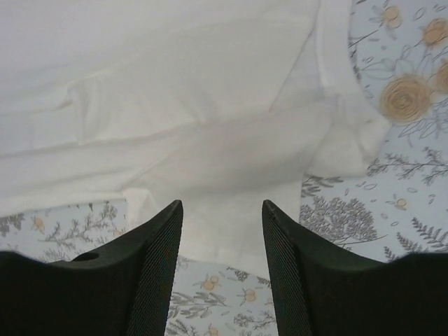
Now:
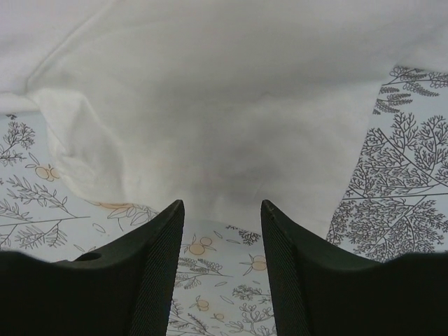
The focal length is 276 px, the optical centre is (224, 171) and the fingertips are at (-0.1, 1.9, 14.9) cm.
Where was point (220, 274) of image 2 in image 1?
[224, 305]
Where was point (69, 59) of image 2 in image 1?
[146, 175]
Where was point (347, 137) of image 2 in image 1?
[289, 210]
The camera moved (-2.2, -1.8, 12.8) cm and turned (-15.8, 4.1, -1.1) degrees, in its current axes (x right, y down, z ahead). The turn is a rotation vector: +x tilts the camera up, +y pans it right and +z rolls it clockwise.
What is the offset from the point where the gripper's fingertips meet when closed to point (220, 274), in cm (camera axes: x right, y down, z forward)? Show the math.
Same point in image 1: (224, 305)
Lens distortion: small
Corrected for the turn = (224, 305) rotated by (15.8, -4.1, 1.1) degrees = (203, 220)
Shift in y = 220 - 274 = -54 px
Pixels from centre = 220 - 171 = 49 px
Depth = (focal length * move down - pixels from centre * move ahead) / shift = (276 * (-1.8) - 49 * 12.8) / (-54) = (-496.8 - 627.2) / (-54) = -1124 / (-54) = 20.8 cm
Right of the camera = (x - centre x) * depth / focal length = (220 - 224) * 20.8 / 276 = -0.3 cm
Down from the camera = (y - centre y) * depth / focal length = (274 - 171) * 20.8 / 276 = 7.8 cm
Offset = (right, down, depth) - fingertips = (-0.3, 7.8, 20.8) - (-0.1, 1.9, 14.9) = (-0.2, 5.9, 5.9) cm
Between the fingers? no
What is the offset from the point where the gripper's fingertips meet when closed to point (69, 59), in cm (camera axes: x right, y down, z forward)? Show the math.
Same point in image 1: (146, 175)
Lens distortion: small
Corrected for the turn = (146, 175) rotated by (15.8, -4.1, 1.1) degrees = (121, 95)
Shift in x = 121 - 69 = 52 px
Pixels from centre = 121 - 224 = -103 px
Depth = (focal length * move right - pixels from centre * move ahead) / shift = (276 * (-2.2) - (-103) * 12.8) / 52 = (-607.2 - (-1318.4)) / 52 = 711.2 / 52 = 13.7 cm
Right of the camera = (x - centre x) * depth / focal length = (69 - 224) * 13.7 / 276 = -7.7 cm
Down from the camera = (y - centre y) * depth / focal length = (59 - 171) * 13.7 / 276 = -5.6 cm
Offset = (right, down, depth) - fingertips = (-7.7, -5.6, 13.7) - (-0.1, 1.9, 14.9) = (-7.6, -7.5, -1.2) cm
Between the fingers? no
